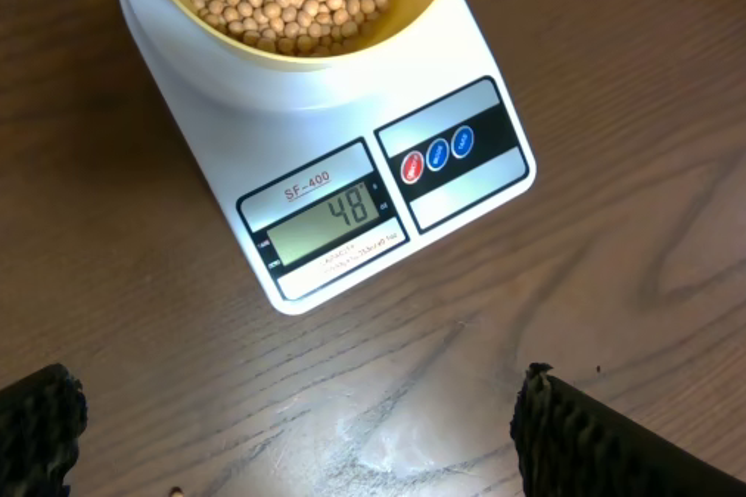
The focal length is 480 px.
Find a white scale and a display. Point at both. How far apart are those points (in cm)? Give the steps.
White scale: pixel (363, 152), depth ≈ 22.6 cm
Display: pixel (347, 210), depth ≈ 22.7 cm
Offset across the image ≈ 2.8 cm
Depth offset = 22.7 − 22.6 = 0.1 cm
Total distance = √(offset across the image² + depth offset²) = √(2.8² + 0.1²) = 2.8 cm
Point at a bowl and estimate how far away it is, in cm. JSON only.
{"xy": [409, 8], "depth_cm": 18.2}
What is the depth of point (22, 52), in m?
0.23
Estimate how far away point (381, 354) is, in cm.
24.6
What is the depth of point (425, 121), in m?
0.23
